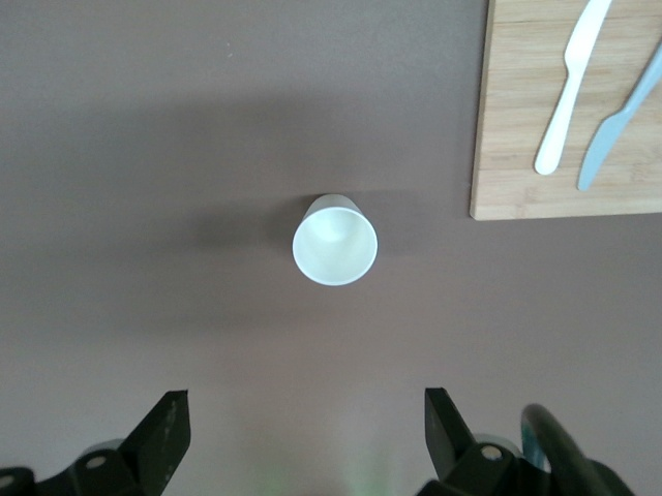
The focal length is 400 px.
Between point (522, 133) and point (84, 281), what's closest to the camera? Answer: point (522, 133)
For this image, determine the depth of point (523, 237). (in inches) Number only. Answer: 17.7
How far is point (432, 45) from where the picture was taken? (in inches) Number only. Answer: 14.6
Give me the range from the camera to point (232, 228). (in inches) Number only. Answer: 17.3
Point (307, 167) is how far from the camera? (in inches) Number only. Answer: 16.3
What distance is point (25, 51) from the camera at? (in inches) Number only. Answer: 14.4
